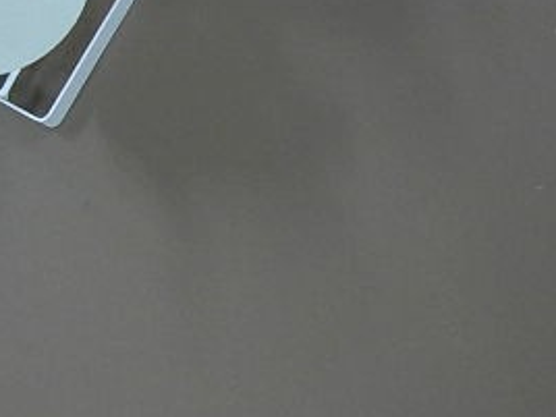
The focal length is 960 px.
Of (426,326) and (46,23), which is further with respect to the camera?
(426,326)

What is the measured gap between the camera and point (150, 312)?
448 millimetres

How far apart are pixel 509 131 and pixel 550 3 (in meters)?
0.064

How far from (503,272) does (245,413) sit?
0.429 ft

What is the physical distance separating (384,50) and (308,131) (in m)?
0.052

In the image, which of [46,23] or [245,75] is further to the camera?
[245,75]

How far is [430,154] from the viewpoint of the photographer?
0.438 metres

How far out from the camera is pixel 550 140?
1.414ft

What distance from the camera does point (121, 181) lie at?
1.498 feet

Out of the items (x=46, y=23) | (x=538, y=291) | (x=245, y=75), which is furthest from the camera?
(x=245, y=75)

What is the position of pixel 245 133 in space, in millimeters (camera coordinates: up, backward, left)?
(35, -451, 15)

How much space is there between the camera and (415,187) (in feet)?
1.434

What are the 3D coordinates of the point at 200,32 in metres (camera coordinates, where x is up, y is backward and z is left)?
(0.084, -0.460, 0.037)

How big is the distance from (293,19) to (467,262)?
0.140m

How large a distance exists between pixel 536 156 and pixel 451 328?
0.286ft

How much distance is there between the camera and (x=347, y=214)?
1.445ft

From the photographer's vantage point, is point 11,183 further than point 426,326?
Yes

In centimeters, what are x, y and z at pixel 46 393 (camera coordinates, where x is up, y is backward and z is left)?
(-8.3, -45.0, 10.3)

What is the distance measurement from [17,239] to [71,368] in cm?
6.5

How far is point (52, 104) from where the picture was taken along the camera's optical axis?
1.495ft

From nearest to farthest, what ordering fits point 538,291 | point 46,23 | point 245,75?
point 46,23 → point 538,291 → point 245,75

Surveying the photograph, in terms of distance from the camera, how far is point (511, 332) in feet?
1.391

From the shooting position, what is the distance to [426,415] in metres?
0.425
